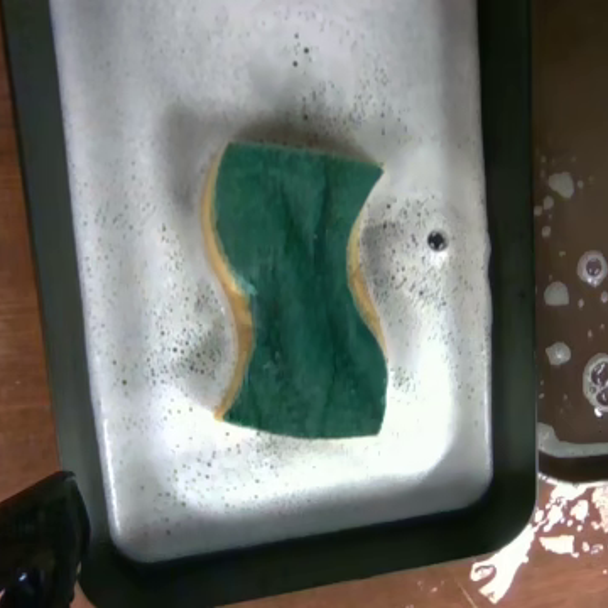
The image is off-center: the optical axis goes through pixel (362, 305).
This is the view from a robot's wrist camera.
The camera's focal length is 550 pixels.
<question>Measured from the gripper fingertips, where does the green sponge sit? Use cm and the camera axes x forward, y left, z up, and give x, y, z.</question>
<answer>(12.4, 2.4, 4.0)</answer>
